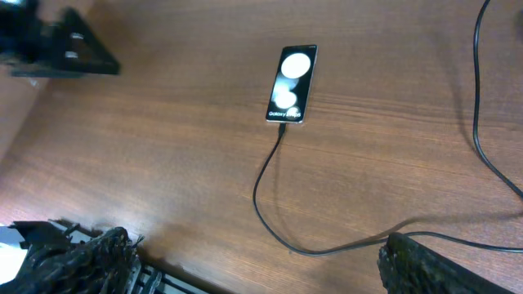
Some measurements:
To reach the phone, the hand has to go right.
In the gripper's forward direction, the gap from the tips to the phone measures 41 cm.
